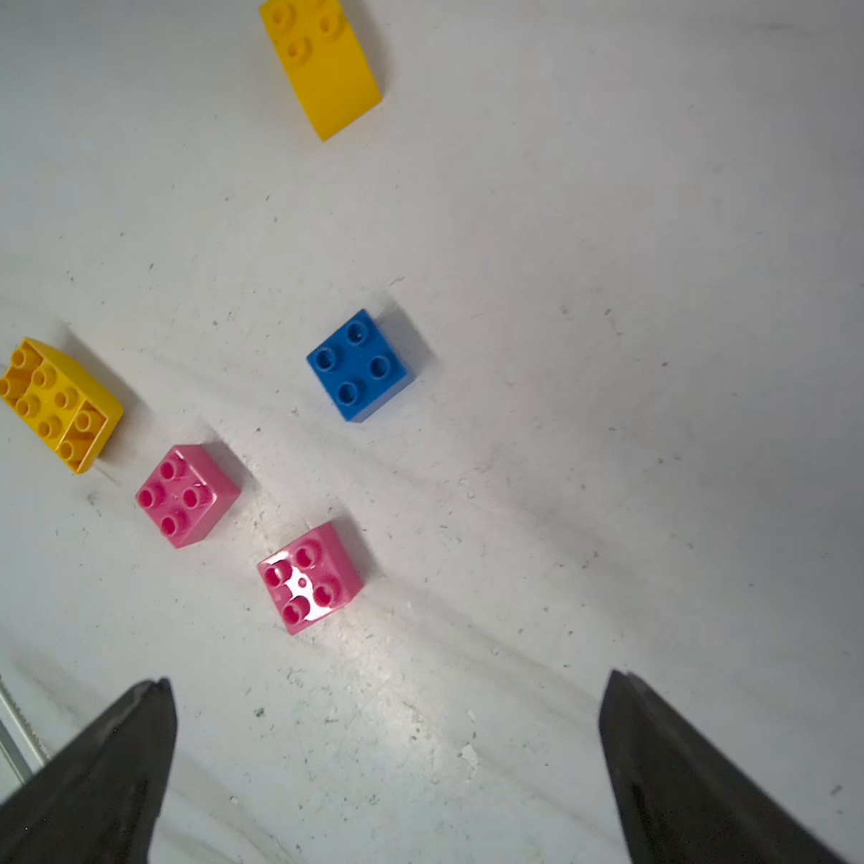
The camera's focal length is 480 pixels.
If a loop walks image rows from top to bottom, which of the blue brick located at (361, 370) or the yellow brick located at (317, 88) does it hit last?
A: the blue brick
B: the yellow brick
A
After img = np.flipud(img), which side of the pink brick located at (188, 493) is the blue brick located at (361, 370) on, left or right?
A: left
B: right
B
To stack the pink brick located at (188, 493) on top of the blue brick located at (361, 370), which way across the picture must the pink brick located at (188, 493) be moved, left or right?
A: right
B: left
A
